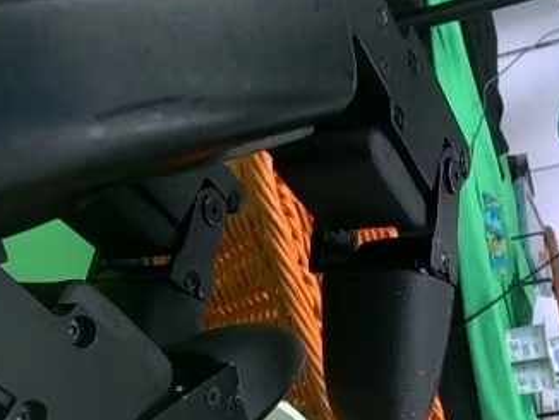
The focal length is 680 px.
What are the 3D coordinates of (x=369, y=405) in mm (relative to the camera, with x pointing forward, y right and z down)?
(127, 17, 38)

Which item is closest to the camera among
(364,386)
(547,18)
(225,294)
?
(364,386)

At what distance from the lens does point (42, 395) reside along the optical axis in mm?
82

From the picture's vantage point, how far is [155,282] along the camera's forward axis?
0.137 meters

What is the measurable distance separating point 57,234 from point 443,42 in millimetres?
741

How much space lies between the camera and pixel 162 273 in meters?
0.138

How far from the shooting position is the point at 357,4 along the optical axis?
0.110 metres

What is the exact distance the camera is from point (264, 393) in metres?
0.122

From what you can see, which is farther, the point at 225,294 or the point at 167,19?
the point at 225,294

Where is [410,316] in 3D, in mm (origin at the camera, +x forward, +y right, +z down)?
(126, 25, 20)

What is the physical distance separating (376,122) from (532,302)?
4.192 ft

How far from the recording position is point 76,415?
0.086 m

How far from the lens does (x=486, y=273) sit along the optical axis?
36.01 inches

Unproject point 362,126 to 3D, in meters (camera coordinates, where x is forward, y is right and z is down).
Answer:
(0.119, 0.015, -0.015)

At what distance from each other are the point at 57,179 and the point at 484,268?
35.47 inches

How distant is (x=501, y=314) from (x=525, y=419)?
166 mm

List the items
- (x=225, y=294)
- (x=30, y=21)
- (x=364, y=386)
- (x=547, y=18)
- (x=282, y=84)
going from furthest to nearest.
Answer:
(x=547, y=18), (x=225, y=294), (x=364, y=386), (x=282, y=84), (x=30, y=21)

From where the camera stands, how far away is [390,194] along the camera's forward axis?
0.122 m

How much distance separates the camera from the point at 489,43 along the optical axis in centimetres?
122.1

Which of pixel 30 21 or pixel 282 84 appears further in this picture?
pixel 282 84

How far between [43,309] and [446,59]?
89.1 centimetres

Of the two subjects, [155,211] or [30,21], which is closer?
[30,21]
